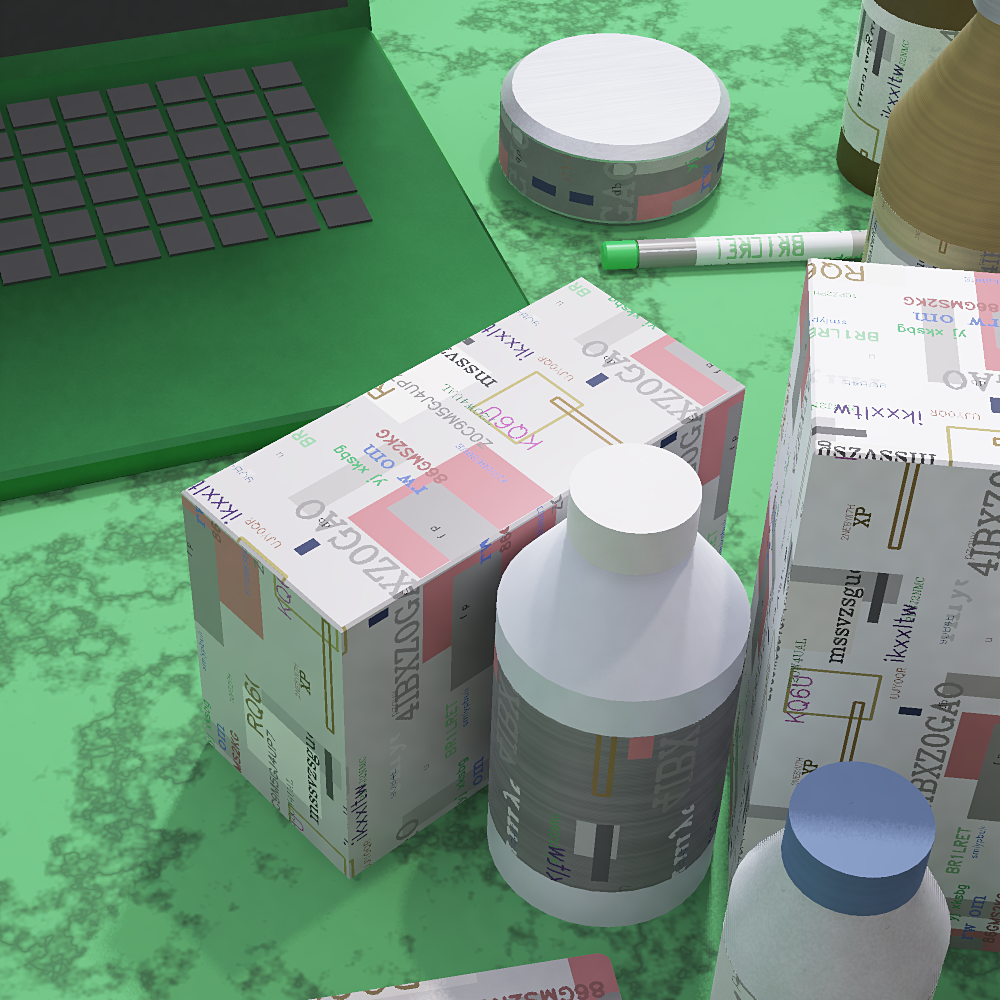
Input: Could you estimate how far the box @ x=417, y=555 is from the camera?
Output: roughly 48.5 cm
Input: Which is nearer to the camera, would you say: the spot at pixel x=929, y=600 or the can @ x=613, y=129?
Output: the spot at pixel x=929, y=600
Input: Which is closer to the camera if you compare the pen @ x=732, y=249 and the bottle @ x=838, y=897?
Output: the bottle
